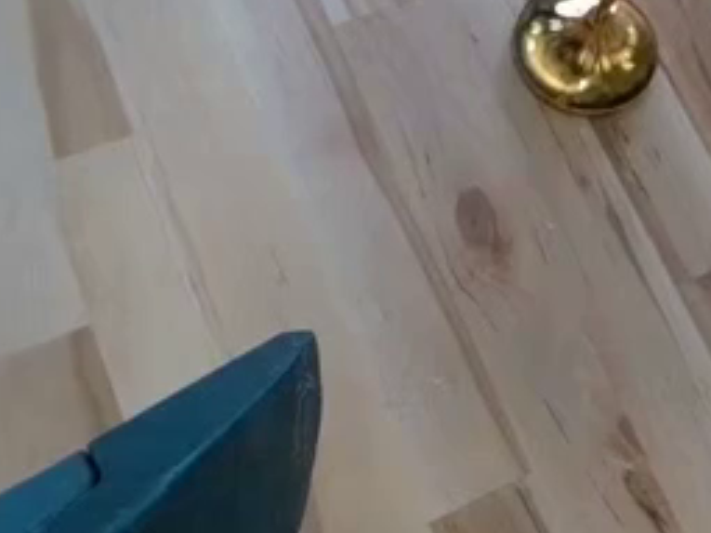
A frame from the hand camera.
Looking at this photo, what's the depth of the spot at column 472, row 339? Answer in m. 0.364 m.
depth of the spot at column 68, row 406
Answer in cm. 36.0 cm.
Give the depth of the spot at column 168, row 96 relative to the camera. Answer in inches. 15.5 in.
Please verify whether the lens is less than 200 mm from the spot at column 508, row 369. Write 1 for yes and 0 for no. 0
